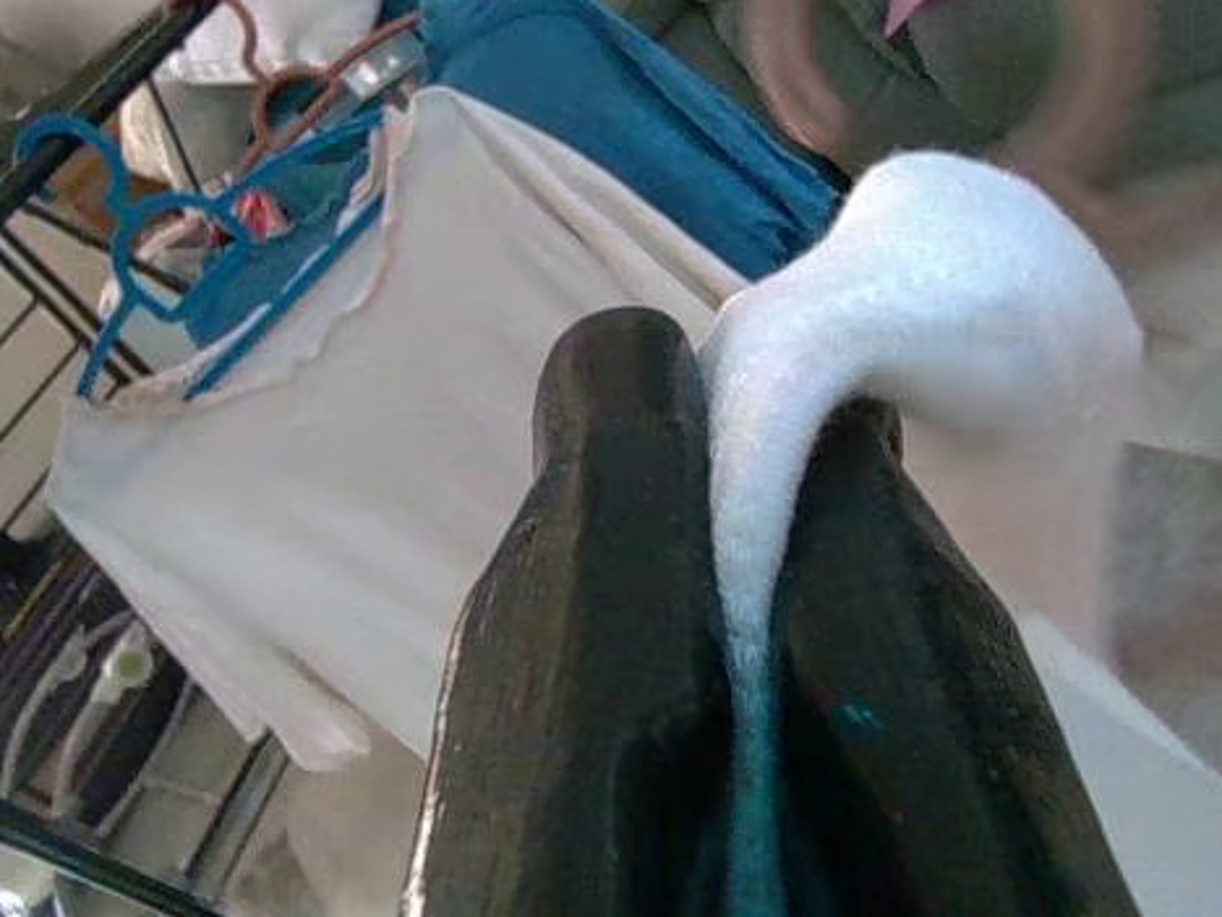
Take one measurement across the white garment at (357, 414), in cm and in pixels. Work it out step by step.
Real span: about 43.9 cm
Edges: (186, 667), (545, 137)
Span in pixels = sqrt((545 - 186)^2 + (667 - 137)^2) = 640 px
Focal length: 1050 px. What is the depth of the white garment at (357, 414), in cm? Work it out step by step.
Depth = focal length * real span / span in pixels = 1050 * 43.9 / 640 = 72.0 cm
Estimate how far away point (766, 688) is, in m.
0.063
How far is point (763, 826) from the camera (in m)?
0.061
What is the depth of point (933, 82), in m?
1.045
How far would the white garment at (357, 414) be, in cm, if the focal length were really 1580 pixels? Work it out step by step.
Depth = focal length * real span / span in pixels = 1580 * 43.9 / 640 = 108.4 cm
